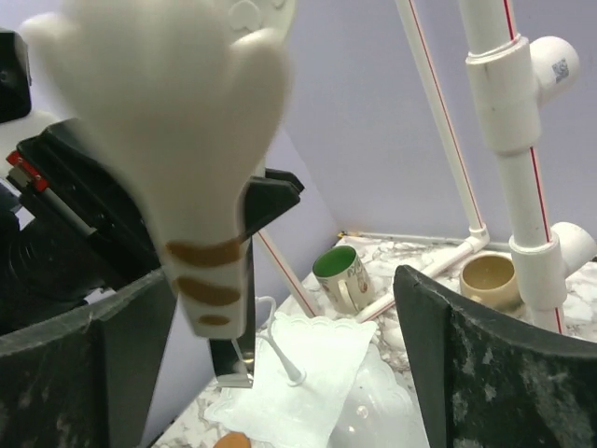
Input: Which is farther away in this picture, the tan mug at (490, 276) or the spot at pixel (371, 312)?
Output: spot at pixel (371, 312)
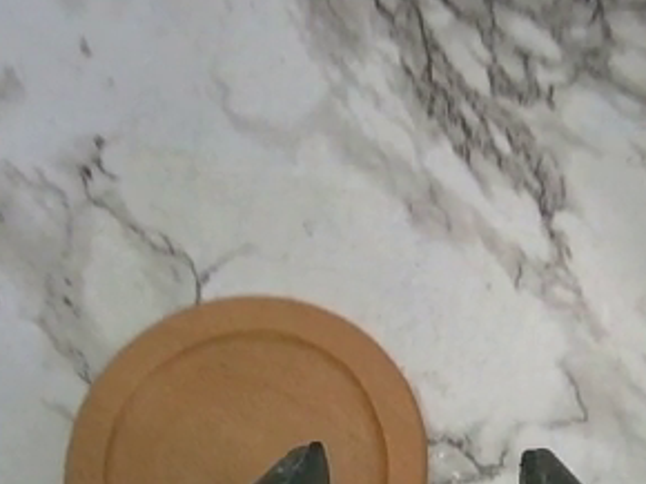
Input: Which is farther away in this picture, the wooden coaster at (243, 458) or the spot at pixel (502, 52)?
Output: spot at pixel (502, 52)
